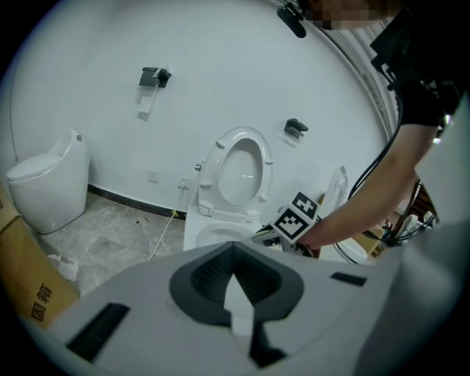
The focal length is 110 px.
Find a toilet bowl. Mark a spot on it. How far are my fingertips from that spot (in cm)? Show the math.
Where the fingertips would meet: pixel (241, 238), depth ≈ 11.0 cm
Toilet bowl: pixel (229, 199), depth ≈ 53.7 cm
Forward = object depth − fingertip depth = 53.7 − 11.0 = 42.7 cm
Right of the fingertips ≈ -3.1 cm
Down from the fingertips ≈ 0.2 cm
Straight-line distance = √(forward² + right² + down²) = √(42.7² + (-3.1)² + 0.2²) = 42.8 cm
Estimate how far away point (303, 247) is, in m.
0.213
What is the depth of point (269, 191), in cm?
56.0
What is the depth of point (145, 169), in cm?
72.1
